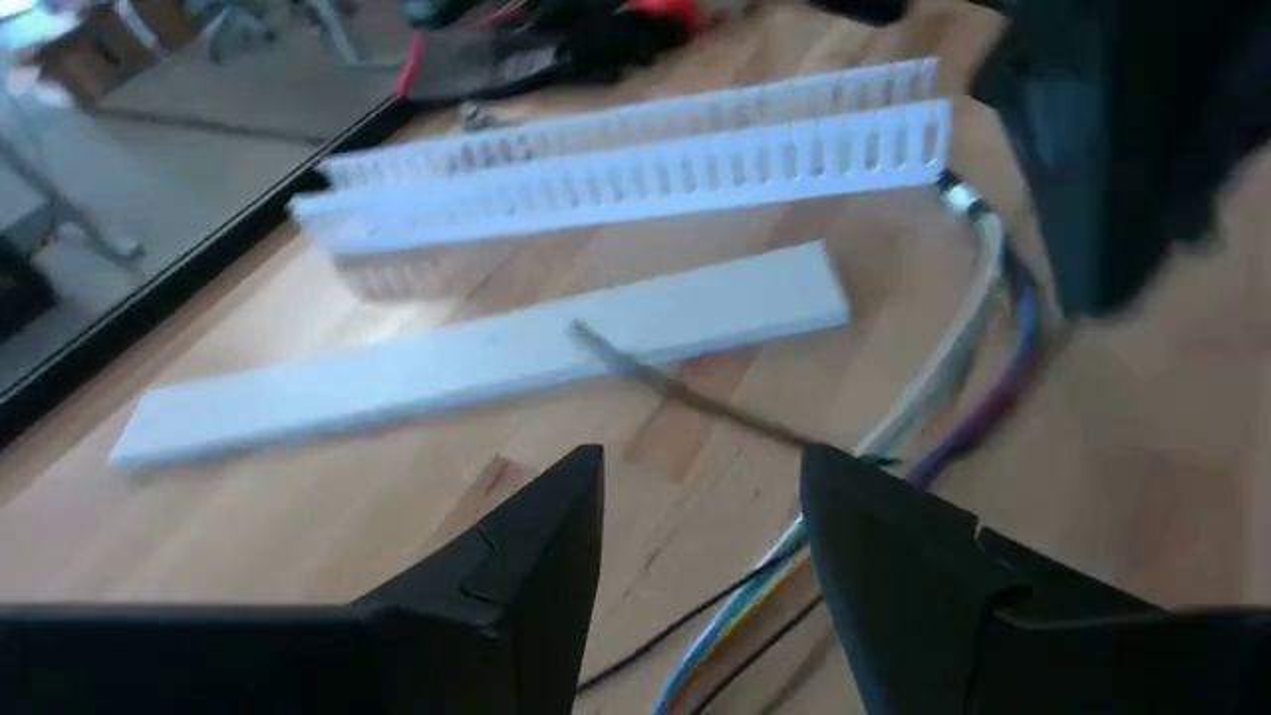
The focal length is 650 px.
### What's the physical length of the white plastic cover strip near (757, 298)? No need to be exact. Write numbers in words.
forty centimetres

